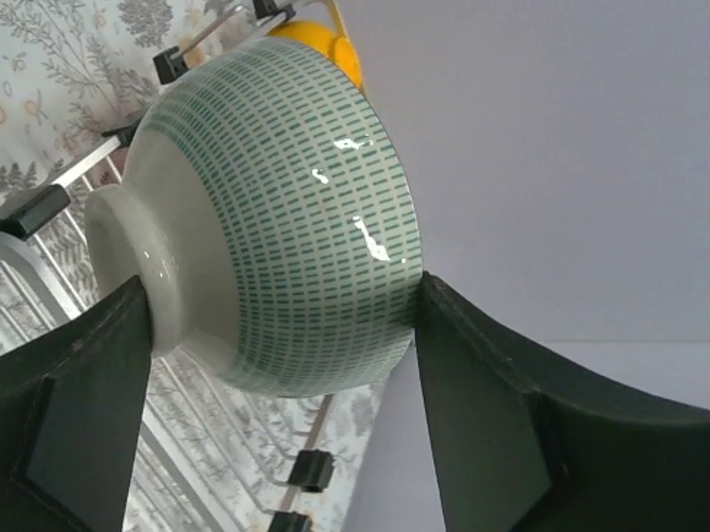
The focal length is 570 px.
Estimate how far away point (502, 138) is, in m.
0.650
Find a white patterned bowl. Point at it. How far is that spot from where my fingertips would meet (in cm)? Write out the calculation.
Where the fingertips would meet: at (287, 287), depth ≈ 14.9 cm
White patterned bowl: at (261, 219), depth ≈ 12.7 cm
Ahead = object depth - fingertip depth = 12.7 - 14.9 = -2.2 cm
Right of the fingertips ≈ -0.6 cm
Down from the fingertips ≈ -1.8 cm
Distance = √(ahead² + right² + down²) = √((-2.2)² + (-0.6)² + (-1.8)²) = 2.9 cm
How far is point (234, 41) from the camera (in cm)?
55.2
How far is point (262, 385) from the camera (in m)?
0.145
